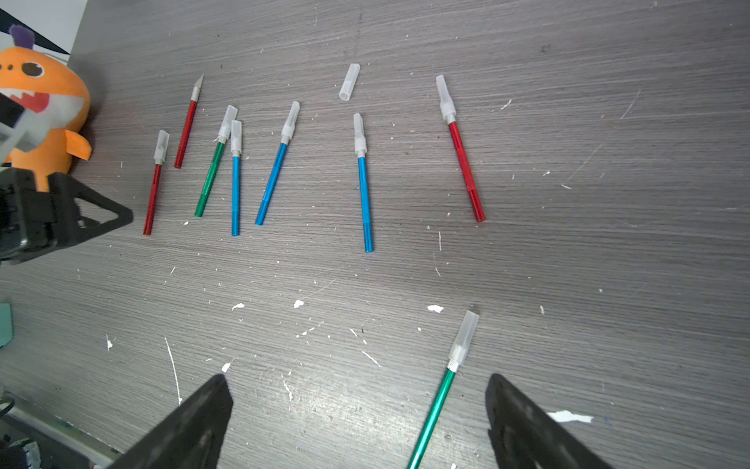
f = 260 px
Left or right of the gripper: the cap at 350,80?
left

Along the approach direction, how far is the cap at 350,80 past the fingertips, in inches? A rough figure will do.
11

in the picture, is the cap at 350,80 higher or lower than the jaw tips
higher

